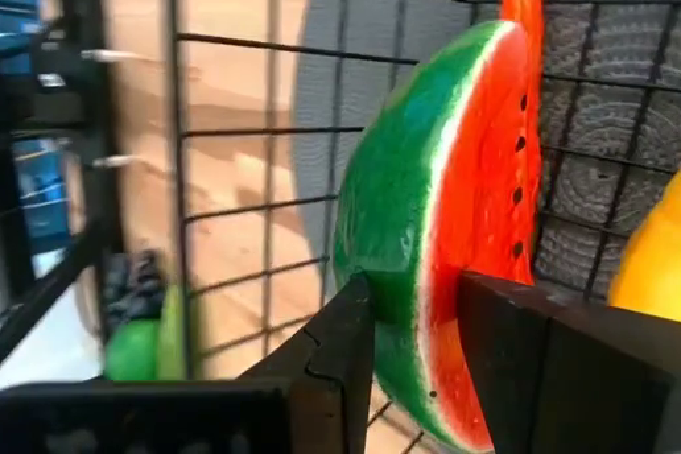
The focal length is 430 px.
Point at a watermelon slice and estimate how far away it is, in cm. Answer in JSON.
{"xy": [436, 205], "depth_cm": 9.3}
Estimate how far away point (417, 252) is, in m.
0.092
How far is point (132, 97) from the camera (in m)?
0.400
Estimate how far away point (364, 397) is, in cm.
8.4
